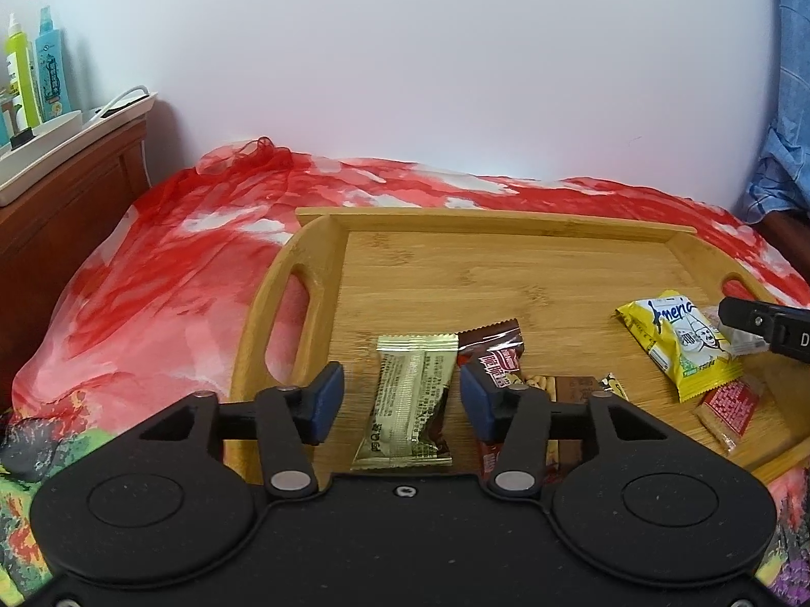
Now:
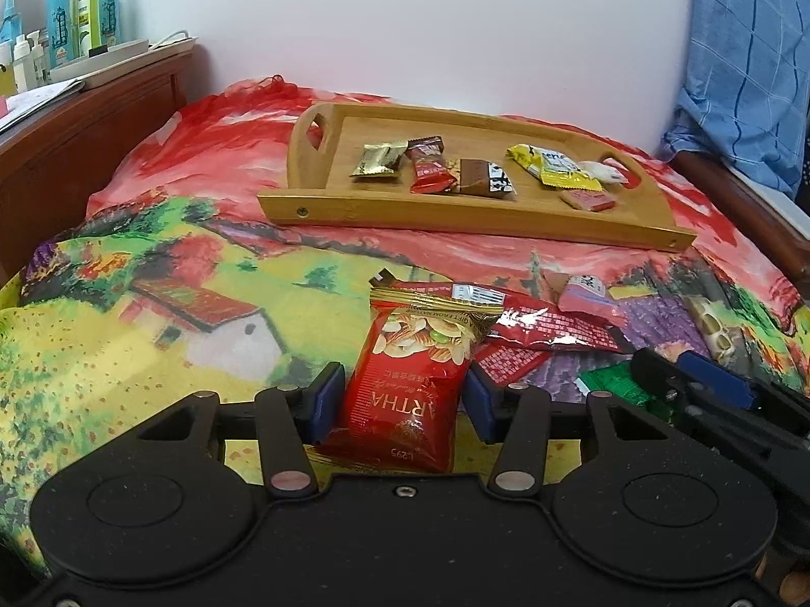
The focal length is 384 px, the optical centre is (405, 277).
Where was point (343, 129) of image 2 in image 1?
[344, 270]
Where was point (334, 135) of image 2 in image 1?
[327, 297]
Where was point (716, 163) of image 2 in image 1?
[803, 222]
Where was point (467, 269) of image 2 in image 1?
out of view
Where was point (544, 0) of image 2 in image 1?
[615, 19]
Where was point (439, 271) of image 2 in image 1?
out of view
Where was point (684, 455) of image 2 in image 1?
on the gripper
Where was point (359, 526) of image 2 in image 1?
on the gripper
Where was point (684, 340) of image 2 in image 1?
out of view
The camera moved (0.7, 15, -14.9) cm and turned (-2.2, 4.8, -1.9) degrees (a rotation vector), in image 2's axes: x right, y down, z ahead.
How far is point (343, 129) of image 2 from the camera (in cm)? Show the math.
In image 1: (344, 270)
Lens distortion: too large to triangulate
Estimated depth: about 40.4 cm
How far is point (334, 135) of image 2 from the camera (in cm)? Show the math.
In image 1: (327, 297)
Lens distortion: too large to triangulate
Estimated depth: about 37.4 cm
